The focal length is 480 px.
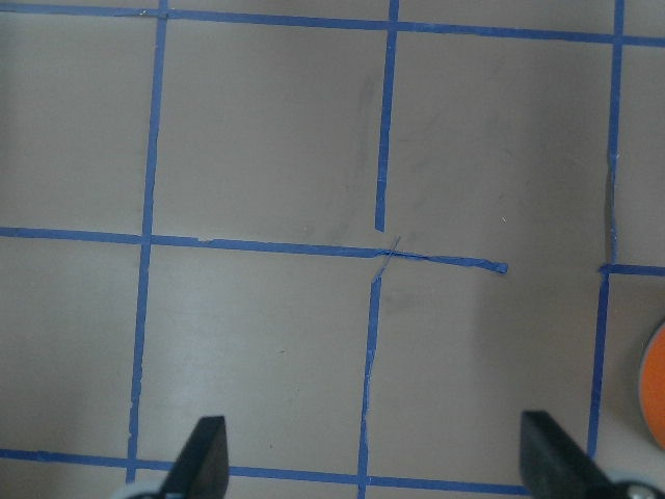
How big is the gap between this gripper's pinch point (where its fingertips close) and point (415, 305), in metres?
0.349

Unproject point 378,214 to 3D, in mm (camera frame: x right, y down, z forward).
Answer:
(47, -38, 503)

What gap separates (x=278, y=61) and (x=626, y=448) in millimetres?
541

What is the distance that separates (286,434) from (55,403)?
0.805 feet

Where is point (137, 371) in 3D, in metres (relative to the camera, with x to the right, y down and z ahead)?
(-0.206, 0.126, 0.505)

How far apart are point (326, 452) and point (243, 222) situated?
0.834 feet

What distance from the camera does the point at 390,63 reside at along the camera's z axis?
0.505m

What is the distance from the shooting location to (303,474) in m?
0.502

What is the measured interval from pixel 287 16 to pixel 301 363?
1.195ft

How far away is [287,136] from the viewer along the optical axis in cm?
50.6

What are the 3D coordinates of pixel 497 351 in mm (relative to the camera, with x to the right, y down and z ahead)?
(169, 104, 500)

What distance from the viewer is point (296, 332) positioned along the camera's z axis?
50.3 cm

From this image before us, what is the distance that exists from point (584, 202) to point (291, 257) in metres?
0.310

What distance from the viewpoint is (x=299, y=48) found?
1.661ft

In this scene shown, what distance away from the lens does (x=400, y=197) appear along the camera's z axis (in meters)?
0.503

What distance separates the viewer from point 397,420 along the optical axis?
0.500m

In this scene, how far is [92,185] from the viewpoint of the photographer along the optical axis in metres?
0.508

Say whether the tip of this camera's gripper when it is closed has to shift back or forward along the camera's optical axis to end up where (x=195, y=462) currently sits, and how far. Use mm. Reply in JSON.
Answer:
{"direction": "back", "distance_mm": 42}

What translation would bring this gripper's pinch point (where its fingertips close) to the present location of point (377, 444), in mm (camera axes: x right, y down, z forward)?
(33, 143, 340)

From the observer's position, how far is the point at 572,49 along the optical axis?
502 millimetres

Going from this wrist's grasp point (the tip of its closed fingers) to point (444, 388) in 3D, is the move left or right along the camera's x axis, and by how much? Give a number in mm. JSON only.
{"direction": "right", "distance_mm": 102}

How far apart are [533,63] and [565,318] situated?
26.7cm
